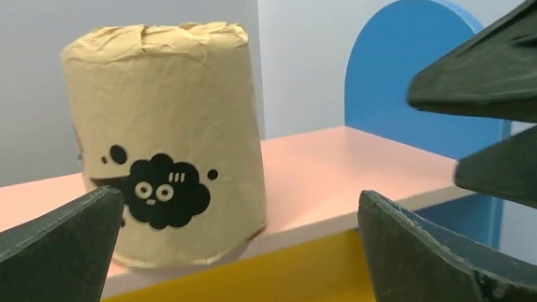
Prompt: open gripper how much for the brown-paper-wrapped roll?
Response: around 93 mm

Prompt: Could you estimate how far the brown-paper-wrapped roll is from the camera?
Response: around 182 mm

